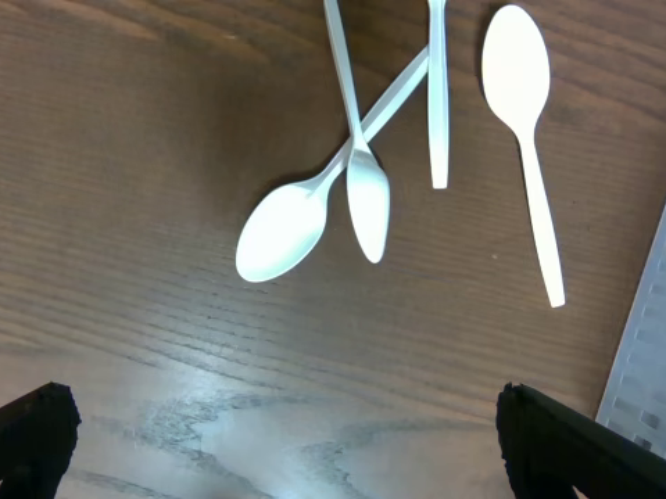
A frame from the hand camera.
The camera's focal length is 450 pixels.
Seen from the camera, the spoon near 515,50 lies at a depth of 0.24 meters.
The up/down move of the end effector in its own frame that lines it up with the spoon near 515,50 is 0.06 meters up.
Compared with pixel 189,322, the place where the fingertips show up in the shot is lower.
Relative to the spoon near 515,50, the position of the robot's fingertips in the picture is lower.
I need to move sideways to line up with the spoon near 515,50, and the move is 0.13 meters right.
